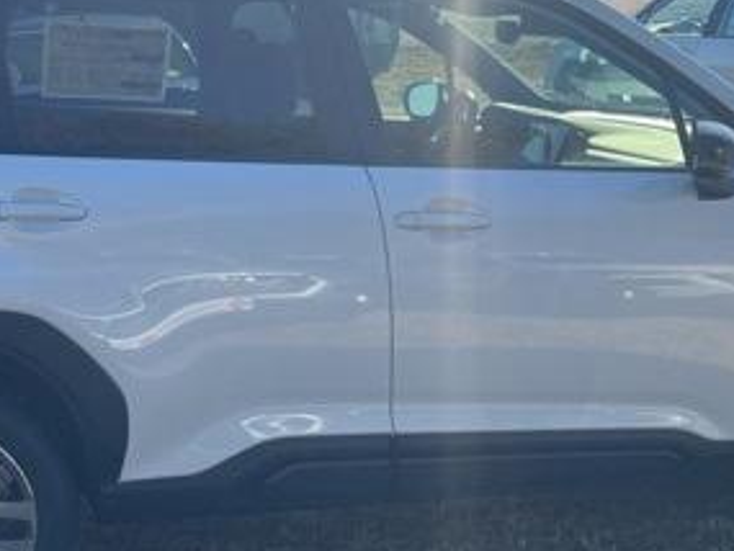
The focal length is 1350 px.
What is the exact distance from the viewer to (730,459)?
3982 millimetres

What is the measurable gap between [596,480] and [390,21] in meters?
1.41

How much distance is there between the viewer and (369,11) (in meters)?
3.63

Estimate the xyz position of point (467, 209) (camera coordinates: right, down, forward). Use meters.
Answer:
(0.26, -0.17, 3.56)

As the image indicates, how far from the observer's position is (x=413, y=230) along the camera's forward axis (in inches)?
138

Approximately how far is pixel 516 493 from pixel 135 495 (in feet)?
3.56

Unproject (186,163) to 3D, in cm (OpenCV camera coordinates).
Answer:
(-46, -28, 339)

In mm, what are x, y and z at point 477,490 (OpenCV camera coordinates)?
(303, 594, 3769)

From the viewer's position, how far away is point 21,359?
3.31 meters

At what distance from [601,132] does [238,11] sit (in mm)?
1169

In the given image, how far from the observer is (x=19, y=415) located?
3387 mm

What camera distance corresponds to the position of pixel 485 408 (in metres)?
3.69

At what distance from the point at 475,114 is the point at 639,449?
105 cm

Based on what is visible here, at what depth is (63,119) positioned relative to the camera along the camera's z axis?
3.36 m

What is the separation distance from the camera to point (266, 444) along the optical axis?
3.52 m

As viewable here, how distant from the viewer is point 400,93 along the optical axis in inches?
148

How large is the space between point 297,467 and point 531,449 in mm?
667

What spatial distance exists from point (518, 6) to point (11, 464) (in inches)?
72.5
